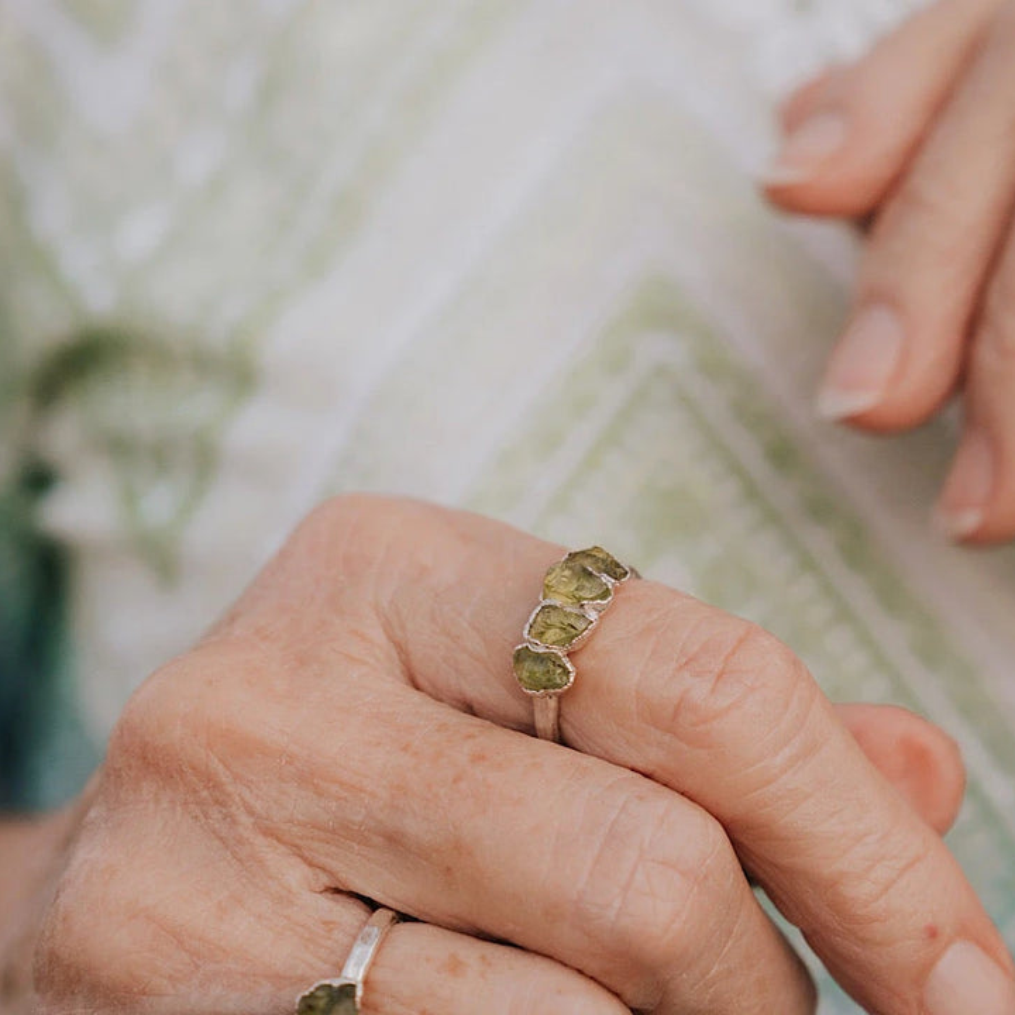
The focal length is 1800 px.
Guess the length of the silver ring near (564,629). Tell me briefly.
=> I make the silver ring near (564,629) about 1.9 centimetres.
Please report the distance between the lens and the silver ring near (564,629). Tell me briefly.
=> It's 17.3 centimetres away.
